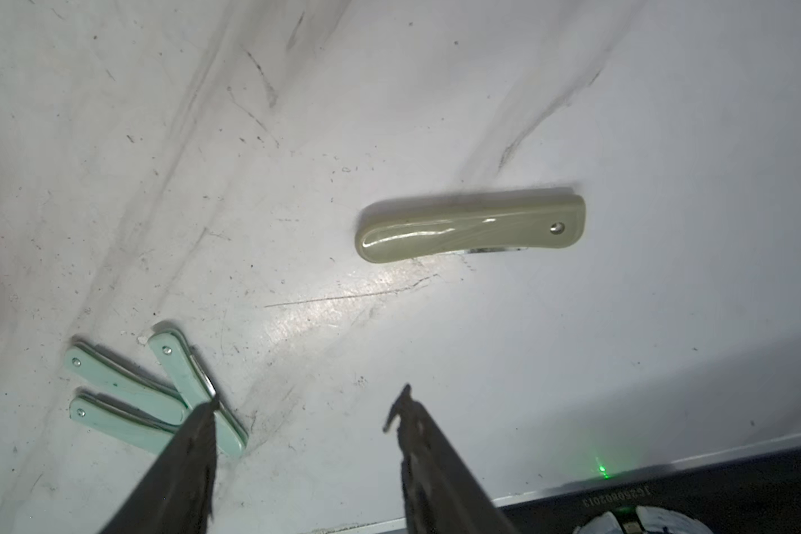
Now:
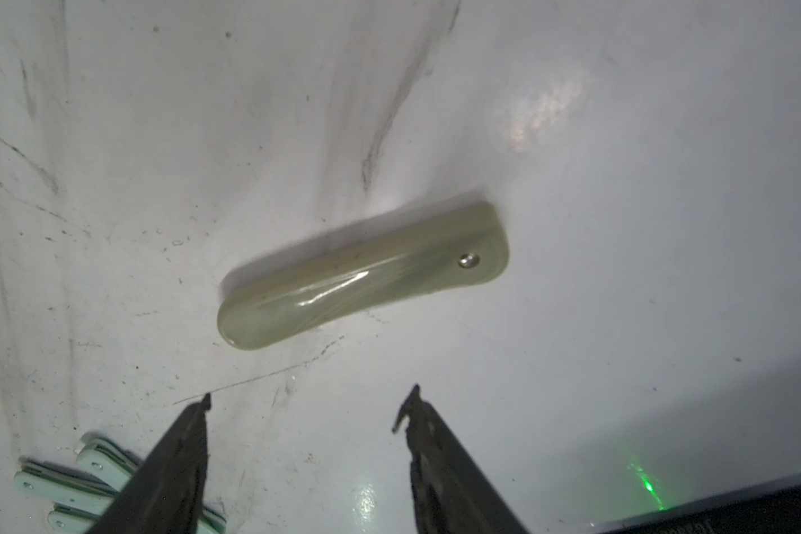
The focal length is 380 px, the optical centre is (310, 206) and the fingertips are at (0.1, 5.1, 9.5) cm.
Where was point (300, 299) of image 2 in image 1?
[432, 229]
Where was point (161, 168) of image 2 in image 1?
[363, 113]
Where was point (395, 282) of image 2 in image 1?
[505, 231]
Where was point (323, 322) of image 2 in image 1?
[439, 251]
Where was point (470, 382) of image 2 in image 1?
[514, 332]
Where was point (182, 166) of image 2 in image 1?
[380, 116]
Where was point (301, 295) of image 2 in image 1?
[435, 226]
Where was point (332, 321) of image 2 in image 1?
[445, 253]
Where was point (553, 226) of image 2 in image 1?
[613, 222]
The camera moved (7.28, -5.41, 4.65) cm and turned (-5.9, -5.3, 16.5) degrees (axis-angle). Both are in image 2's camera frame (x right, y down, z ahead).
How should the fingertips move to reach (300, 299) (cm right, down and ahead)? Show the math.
In image 1: (432, 229)
Lens distortion: small
Corrected for the turn = (432, 229) rotated by (5.9, 5.3, -16.5) degrees = (468, 148)
Shift in x = 468 - 300 = 168 px
Pixels from centre = 468 - 310 = 158 px
Depth = (focal length * move right - pixels from centre * move ahead) / shift = (380 * 7.28 - 158 * 4.65) / 168 = (2766.4 - 734.7) / 168 = 2031.7 / 168 = 12.1 cm
Right of the camera: about -0.3 cm
Down from the camera: about 2.8 cm
Offset = (right, down, depth) - fingertips = (-0.3, 2.8, 12.1) - (0.1, 5.1, 9.5) = (-0.4, -2.3, 2.6) cm
If I closed now, would that point be between the fingertips? no
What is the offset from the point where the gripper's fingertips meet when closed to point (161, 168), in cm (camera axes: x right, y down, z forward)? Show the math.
In image 1: (363, 113)
Lens distortion: small
Corrected for the turn = (363, 113) rotated by (5.9, 5.3, -16.5) degrees = (365, 52)
Shift in x = 365 - 161 = 204 px
Pixels from centre = 365 - 310 = 55 px
Depth = (focal length * move right - pixels from centre * move ahead) / shift = (380 * 7.28 - 55 * 4.65) / 204 = (2766.4 - 255.75) / 204 = 2510.65 / 204 = 12.3 cm
Right of the camera = (x - centre x) * depth / focal length = (161 - 310) * 12.3 / 380 = -4.8 cm
Down from the camera = (y - centre y) * depth / focal length = (168 - 206) * 12.3 / 380 = -1.2 cm
Offset = (right, down, depth) - fingertips = (-4.8, -1.2, 12.3) - (0.1, 5.1, 9.5) = (-4.9, -6.3, 2.8) cm
If I closed now, would that point be between the fingertips? no
